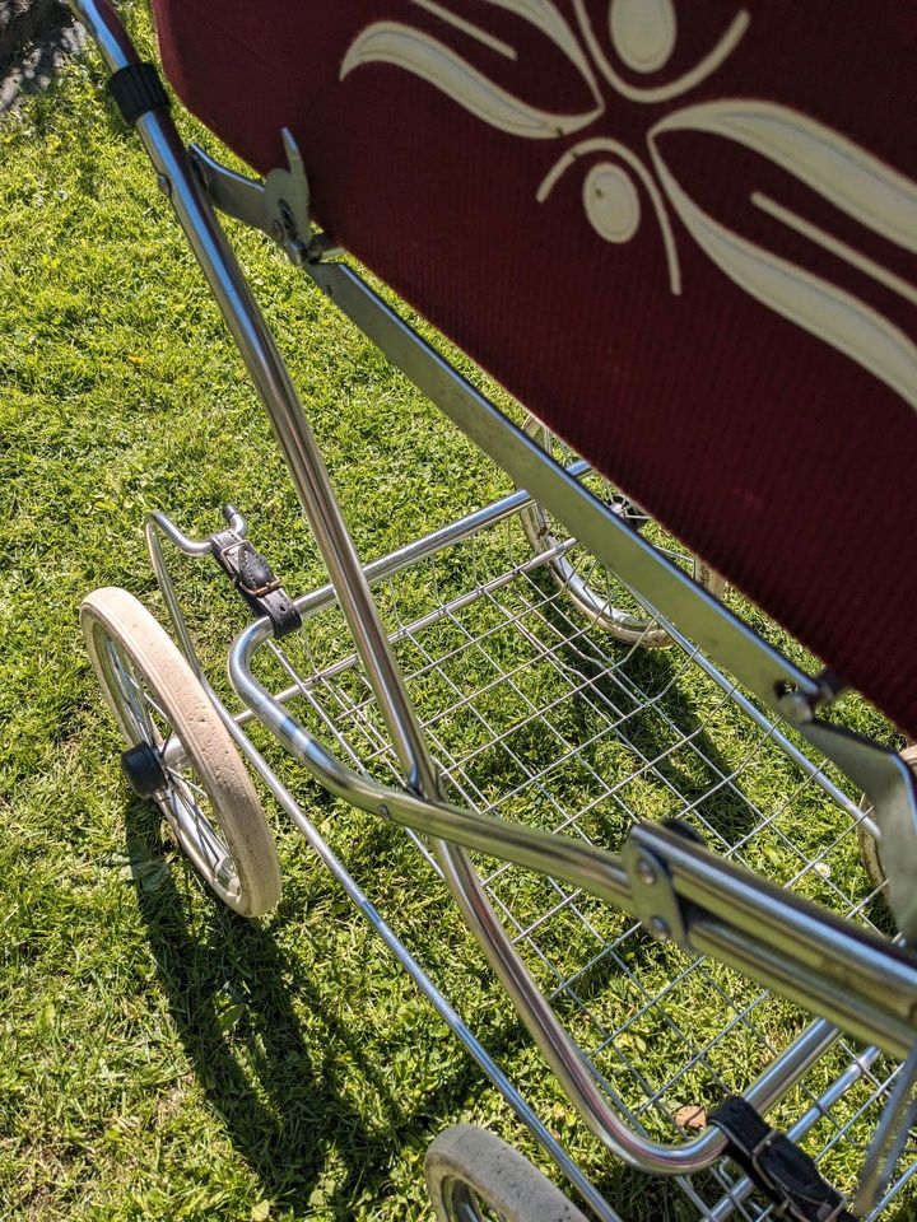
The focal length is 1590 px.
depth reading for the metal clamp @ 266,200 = 91.3 cm
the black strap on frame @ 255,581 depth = 125.1 cm
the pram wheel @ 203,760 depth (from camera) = 118.8 cm
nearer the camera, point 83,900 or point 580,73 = point 580,73
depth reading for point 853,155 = 67.1 cm
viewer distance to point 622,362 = 75.9 cm
